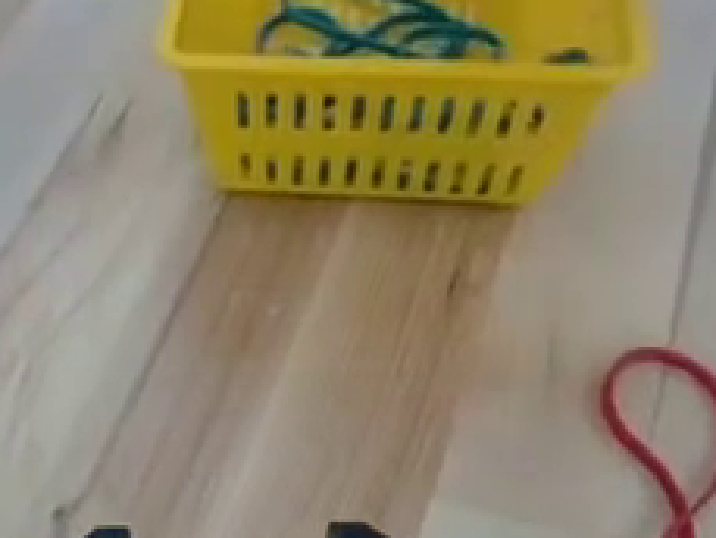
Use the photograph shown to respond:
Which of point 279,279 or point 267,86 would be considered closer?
point 267,86

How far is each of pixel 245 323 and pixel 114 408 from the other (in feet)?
0.138

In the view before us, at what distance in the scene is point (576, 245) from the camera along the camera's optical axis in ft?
0.959

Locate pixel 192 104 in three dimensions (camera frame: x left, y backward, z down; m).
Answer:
(0.043, -0.261, -0.042)

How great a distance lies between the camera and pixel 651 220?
300 mm

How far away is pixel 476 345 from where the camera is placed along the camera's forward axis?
0.268 m

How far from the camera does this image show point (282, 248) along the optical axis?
0.934ft

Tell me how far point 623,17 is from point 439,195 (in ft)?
0.205

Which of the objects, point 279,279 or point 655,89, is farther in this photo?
point 655,89

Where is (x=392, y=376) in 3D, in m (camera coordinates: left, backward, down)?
(-0.008, -0.260, 0.027)

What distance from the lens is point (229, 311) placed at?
0.883 feet

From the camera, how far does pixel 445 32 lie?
1.106 ft

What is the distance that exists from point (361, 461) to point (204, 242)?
0.080 meters

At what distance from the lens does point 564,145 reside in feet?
0.897

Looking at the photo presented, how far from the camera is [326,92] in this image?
10.05 inches

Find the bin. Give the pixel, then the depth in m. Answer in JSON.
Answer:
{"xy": [408, 14], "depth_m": 0.345}

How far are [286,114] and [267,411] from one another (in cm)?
7.5

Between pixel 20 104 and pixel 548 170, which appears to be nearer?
pixel 548 170
